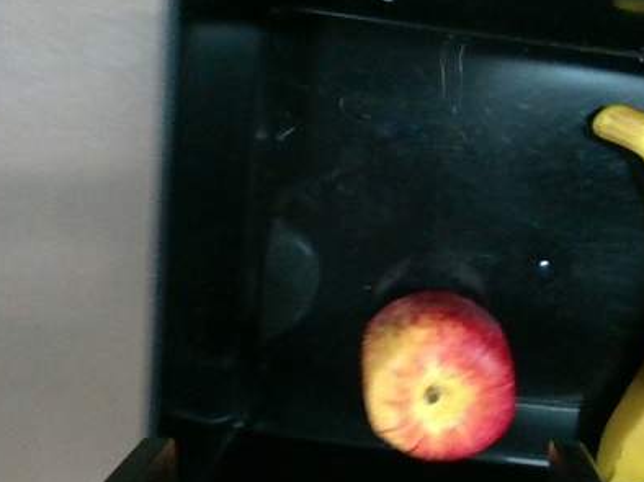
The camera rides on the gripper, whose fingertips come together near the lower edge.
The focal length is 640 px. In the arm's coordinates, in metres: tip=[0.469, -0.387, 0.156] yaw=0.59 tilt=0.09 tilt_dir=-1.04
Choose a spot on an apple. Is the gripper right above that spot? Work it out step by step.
Apple: at (438, 376)
Spot straight below the gripper: (380, 333)
Offset right in the image: about 0.025 m
Offset up in the image: about -0.014 m
Image right, in the arm's axes = (cos(yaw), sin(yaw)) = (cos(0.59), sin(0.59)) = (0.831, 0.556)
Image up, in the arm's axes = (-sin(yaw), cos(yaw)) = (-0.556, 0.831)
Move = offset right * image right + offset up * image up = 0.025 * (0.831, 0.556) + (-0.014) * (-0.556, 0.831) = (0.029, 0.002) m
Target = tip + move = (0.469, -0.387) + (0.029, 0.002) = (0.498, -0.385) m
Length of the move = sqrt(0.029^2 + 0.002^2) = 0.029 m
Lined up (within 0.02 m)? 0.029 >= 0.02, so no
